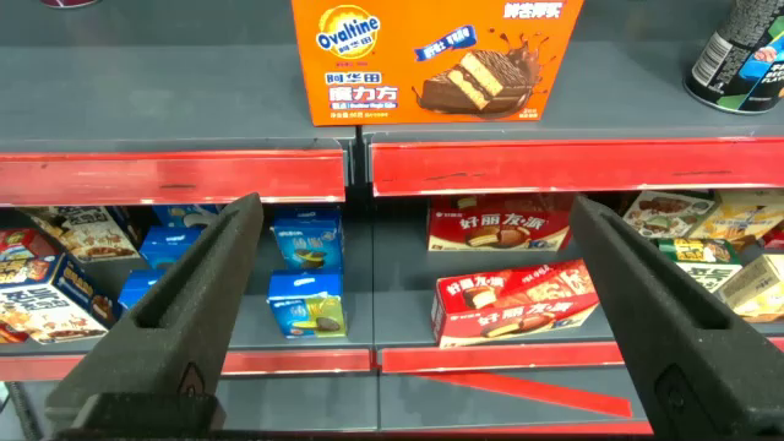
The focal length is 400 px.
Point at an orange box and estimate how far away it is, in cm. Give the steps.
Position in the image: (412, 61)
Edges: (301, 63), (560, 63)
Span in pixels = 560 - 301 = 259 px
Real span: about 17.9 cm
Distance from the camera = focal length * real span / span in pixels = 400 * 17.9 / 259 = 27.6 cm
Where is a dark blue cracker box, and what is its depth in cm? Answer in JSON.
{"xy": [55, 308], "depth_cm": 55.8}
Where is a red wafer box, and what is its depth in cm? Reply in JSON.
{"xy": [507, 304], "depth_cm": 55.9}
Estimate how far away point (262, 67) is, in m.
0.365
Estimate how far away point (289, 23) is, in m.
0.418
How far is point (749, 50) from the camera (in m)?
0.291
